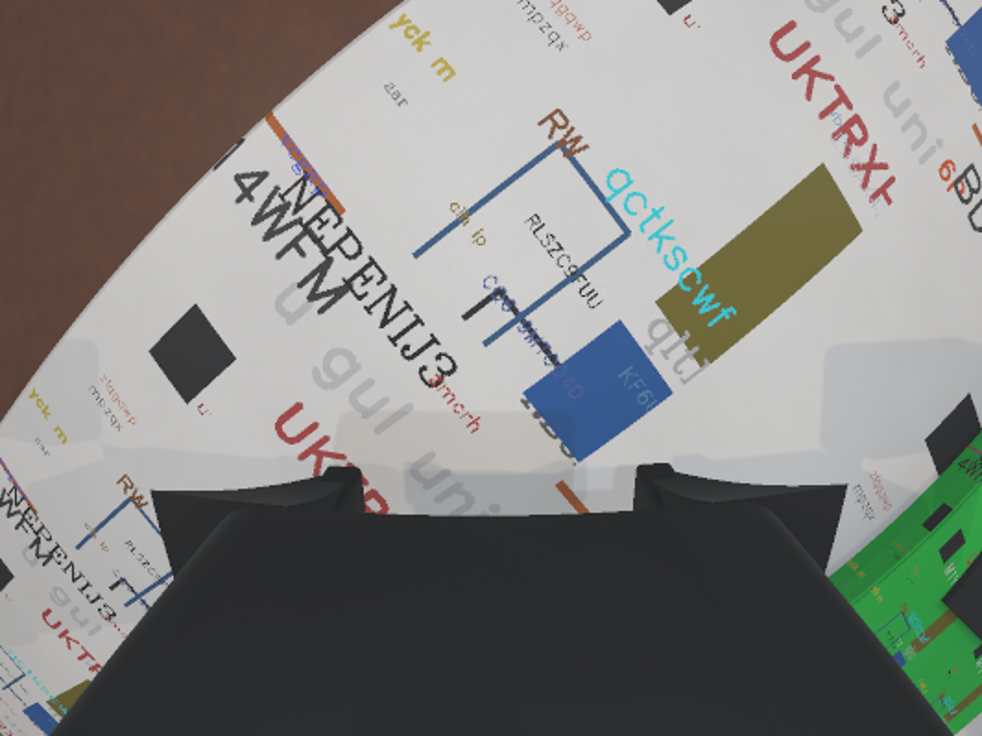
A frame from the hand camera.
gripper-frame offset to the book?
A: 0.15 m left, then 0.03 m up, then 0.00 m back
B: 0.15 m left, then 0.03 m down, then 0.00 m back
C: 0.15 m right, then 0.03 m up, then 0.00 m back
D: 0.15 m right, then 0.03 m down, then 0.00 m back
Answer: D
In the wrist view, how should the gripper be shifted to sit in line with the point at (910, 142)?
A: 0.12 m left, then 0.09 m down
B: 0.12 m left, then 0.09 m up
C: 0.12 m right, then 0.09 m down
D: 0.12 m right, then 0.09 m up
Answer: D
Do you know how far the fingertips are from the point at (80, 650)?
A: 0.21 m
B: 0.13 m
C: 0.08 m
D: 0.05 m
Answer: A
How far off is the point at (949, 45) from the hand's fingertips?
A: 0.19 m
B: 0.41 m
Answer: A
